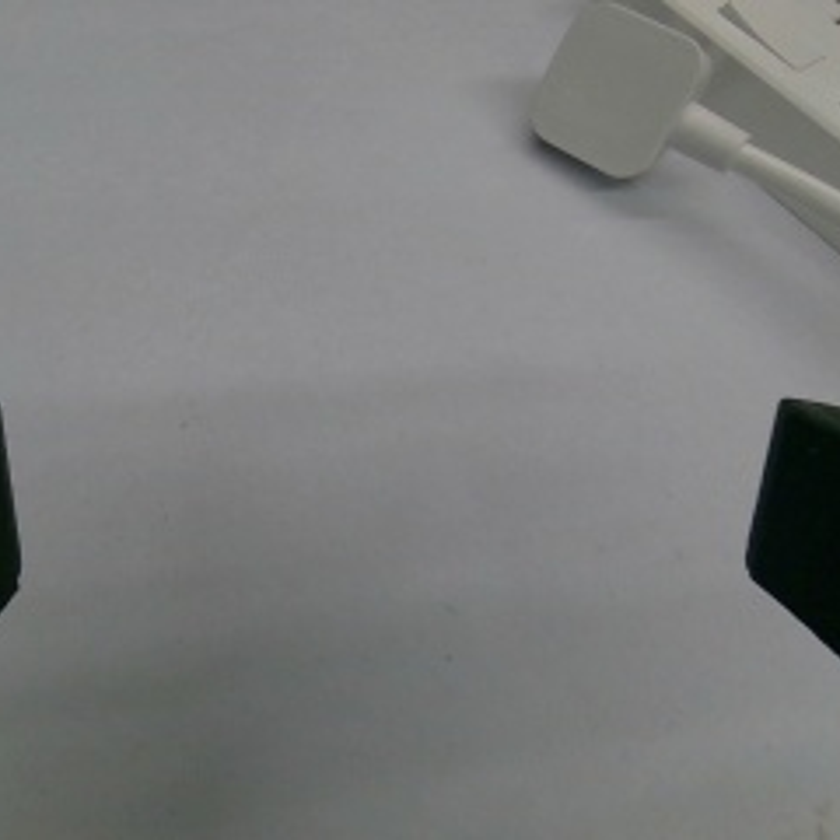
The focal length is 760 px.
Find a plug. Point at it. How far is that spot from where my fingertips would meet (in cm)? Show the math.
Where the fingertips would meet: at (397, 470), depth: about 11.4 cm
Plug: at (621, 89), depth: about 19.6 cm
Forward = object depth - fingertip depth = 19.6 - 11.4 = 8.2 cm
Right of the fingertips: about 6.5 cm
Down from the fingertips: about -9.3 cm
Straight-line distance = sqrt(forward^2 + right^2 + down^2) = sqrt(8.2^2 + 6.5^2 + (-9.3)^2) = 14.0 cm
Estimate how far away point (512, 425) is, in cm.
17.3
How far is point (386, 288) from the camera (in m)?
0.19
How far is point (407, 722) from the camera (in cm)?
14.1
